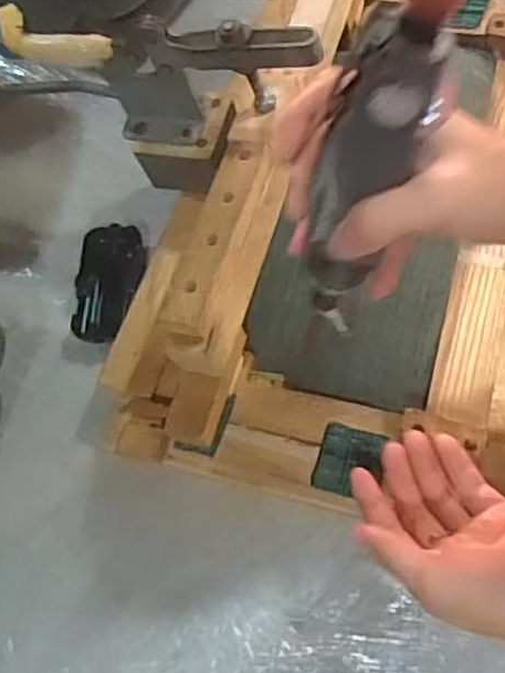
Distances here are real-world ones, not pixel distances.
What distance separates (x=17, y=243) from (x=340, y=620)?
1.471 ft

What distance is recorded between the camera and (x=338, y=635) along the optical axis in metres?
0.550

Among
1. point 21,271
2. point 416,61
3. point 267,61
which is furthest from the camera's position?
point 21,271

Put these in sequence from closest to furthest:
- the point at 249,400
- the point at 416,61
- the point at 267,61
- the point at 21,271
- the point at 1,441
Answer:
the point at 416,61 < the point at 267,61 < the point at 249,400 < the point at 1,441 < the point at 21,271

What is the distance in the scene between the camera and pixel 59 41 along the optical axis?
0.553 meters

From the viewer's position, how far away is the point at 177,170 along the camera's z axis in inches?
24.36

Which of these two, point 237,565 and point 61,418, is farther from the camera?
point 61,418

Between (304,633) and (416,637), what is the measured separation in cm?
8.0

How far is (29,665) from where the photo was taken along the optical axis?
1.851 ft

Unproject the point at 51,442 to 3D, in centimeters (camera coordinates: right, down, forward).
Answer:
(-16.6, 8.7, 64.5)

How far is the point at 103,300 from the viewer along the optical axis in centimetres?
67.6

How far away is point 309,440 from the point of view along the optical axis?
0.549 meters

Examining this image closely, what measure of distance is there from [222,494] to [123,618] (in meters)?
0.112

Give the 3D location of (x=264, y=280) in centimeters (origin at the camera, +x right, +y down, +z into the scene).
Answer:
(1.0, -4.5, 57.9)

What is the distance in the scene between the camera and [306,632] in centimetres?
55.4

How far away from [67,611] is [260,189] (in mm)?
342

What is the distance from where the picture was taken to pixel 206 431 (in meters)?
0.540

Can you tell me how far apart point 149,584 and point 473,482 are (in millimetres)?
261

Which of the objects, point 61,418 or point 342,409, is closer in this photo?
point 342,409

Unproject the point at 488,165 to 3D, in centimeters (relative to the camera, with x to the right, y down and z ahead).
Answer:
(11.5, -8.3, 34.4)

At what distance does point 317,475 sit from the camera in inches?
21.13

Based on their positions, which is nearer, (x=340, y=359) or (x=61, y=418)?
(x=340, y=359)

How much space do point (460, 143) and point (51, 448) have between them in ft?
1.442
